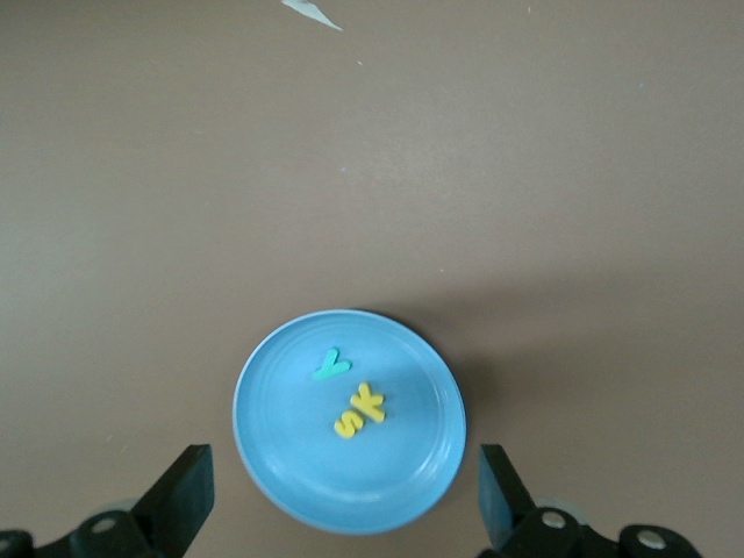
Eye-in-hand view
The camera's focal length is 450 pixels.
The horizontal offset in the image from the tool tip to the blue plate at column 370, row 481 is 5 mm to the right.
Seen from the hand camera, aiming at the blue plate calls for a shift down.
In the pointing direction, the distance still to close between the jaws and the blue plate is 225 mm.
